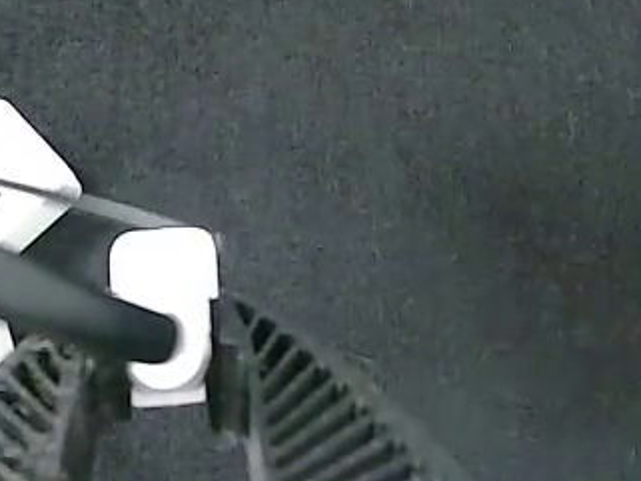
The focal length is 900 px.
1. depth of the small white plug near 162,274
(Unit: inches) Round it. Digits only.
5
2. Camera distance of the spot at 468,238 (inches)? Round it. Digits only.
9
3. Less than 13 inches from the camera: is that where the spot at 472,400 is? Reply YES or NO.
YES
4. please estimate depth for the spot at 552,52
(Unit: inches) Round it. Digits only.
10
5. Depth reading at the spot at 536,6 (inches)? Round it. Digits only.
10
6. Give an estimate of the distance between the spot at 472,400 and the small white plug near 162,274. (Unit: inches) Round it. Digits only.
5
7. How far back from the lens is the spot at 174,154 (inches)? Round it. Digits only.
9
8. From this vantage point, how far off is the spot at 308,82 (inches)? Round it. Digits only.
9
